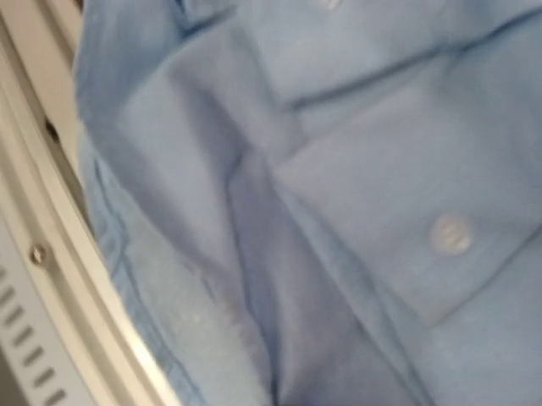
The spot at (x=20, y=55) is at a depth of 20.3 cm.
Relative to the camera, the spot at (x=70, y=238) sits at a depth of 18.1 cm.
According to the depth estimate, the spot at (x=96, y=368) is 17.2 cm from the camera.
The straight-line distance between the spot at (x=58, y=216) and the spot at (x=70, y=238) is 1.3 cm.
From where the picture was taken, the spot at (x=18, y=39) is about 20.6 cm away.
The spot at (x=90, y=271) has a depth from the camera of 17.7 cm.
